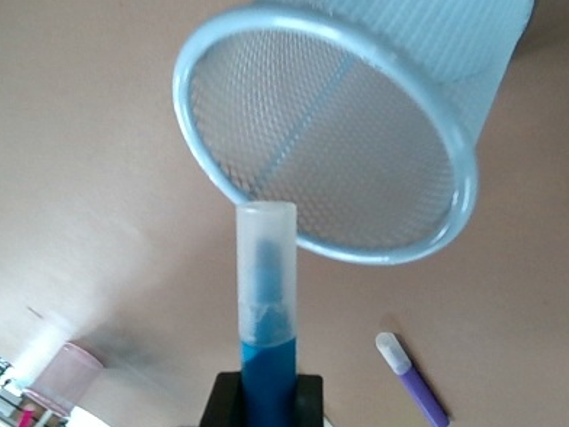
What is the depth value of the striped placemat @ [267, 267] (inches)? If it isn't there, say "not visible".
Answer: not visible
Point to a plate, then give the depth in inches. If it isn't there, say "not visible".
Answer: not visible
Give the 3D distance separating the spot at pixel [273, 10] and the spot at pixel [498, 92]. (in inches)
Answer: roughly 5.2 inches
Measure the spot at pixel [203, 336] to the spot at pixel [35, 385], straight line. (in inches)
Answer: roughly 20.8 inches
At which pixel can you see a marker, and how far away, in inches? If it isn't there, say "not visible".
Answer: [267, 355], 5.6 inches
